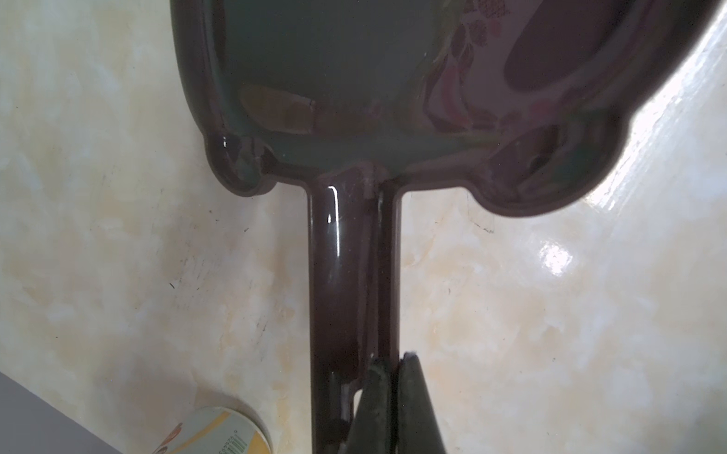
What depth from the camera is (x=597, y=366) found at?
0.482 ft

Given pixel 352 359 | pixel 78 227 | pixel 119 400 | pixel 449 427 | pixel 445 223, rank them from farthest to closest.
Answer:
pixel 119 400 > pixel 78 227 > pixel 449 427 > pixel 445 223 > pixel 352 359

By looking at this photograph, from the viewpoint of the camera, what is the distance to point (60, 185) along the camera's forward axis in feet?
0.671

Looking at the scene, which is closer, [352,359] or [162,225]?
[352,359]

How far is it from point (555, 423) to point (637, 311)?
0.225ft

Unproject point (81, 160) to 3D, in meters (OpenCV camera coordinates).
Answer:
(-0.165, -0.037, 0.196)

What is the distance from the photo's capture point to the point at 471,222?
14.5 cm

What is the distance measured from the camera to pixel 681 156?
0.116m

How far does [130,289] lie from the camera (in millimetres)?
211

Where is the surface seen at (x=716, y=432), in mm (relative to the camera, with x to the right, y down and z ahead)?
(168, 91, 140)

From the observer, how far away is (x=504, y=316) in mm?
153

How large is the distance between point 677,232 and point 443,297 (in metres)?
0.106

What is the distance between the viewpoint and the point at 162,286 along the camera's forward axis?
20.4cm

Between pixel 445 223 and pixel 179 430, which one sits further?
pixel 179 430

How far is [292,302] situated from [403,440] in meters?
0.126

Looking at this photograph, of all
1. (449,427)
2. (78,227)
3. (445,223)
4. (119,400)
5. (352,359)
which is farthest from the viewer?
(119,400)

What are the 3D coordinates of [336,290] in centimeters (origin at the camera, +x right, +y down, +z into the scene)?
(-0.8, 1.8, 10.1)

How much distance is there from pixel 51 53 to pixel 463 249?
9.78 inches

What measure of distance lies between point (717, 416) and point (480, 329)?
114 millimetres

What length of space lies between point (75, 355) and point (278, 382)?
5.96 inches

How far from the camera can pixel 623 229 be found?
129mm

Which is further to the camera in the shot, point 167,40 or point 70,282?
point 70,282

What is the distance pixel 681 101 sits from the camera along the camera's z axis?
0.111m
